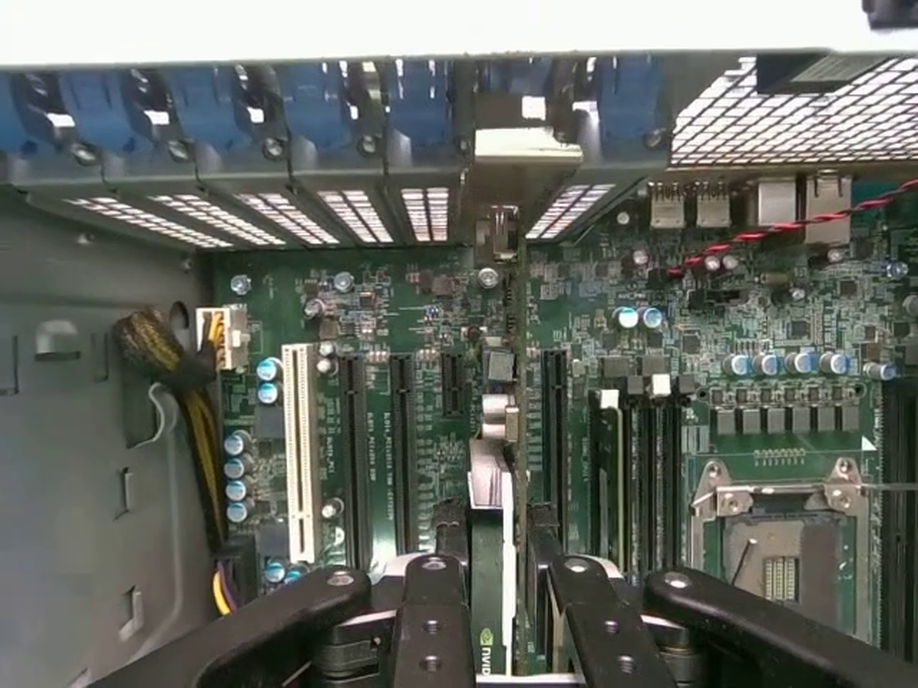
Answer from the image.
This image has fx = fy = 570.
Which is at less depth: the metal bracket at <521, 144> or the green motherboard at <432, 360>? the metal bracket
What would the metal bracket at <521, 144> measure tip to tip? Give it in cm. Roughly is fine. 2 cm
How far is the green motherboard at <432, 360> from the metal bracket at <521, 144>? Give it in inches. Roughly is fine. 5 in
